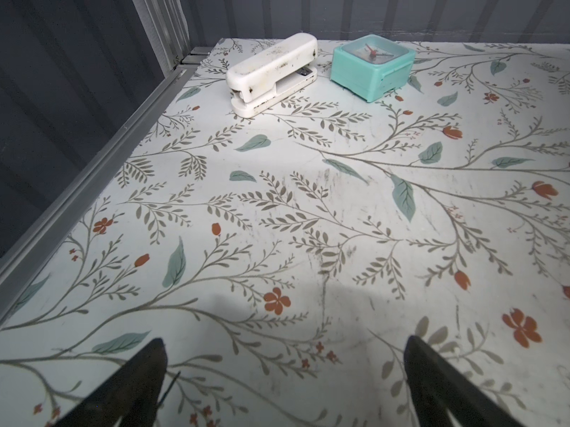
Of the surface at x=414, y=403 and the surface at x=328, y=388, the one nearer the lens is the surface at x=414, y=403.
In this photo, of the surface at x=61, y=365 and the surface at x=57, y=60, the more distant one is the surface at x=57, y=60.
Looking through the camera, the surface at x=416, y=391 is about 8.7 cm away.
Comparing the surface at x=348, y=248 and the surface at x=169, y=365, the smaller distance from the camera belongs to the surface at x=169, y=365.
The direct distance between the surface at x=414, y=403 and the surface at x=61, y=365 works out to 16.9 cm.
